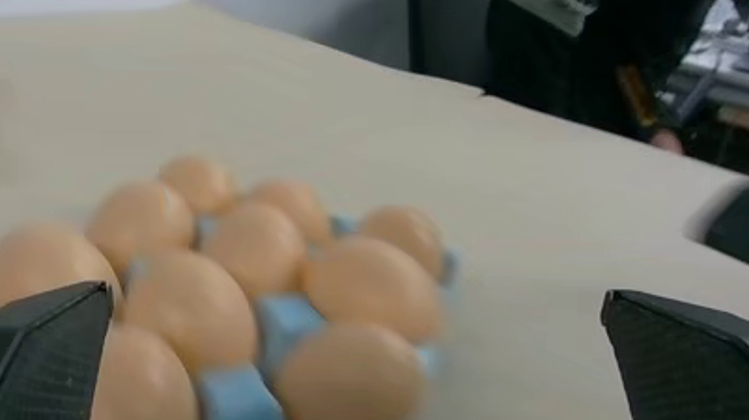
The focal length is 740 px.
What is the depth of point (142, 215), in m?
0.278
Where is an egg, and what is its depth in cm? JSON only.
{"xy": [365, 280], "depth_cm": 25.7}
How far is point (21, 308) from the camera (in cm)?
8.8
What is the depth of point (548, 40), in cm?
95.5
